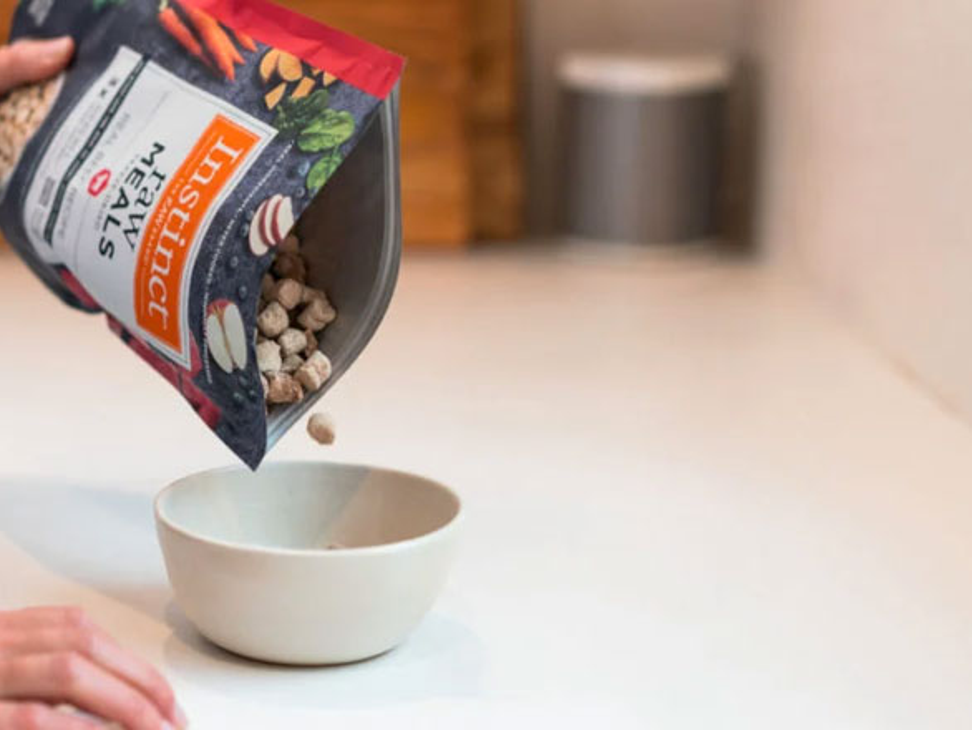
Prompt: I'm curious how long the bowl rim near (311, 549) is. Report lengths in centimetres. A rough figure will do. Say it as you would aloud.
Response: Fifteen centimetres.

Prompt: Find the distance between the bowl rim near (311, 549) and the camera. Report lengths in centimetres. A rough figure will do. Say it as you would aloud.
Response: One hundred thirty-three centimetres.

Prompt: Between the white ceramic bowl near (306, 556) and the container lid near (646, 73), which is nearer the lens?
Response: The white ceramic bowl.

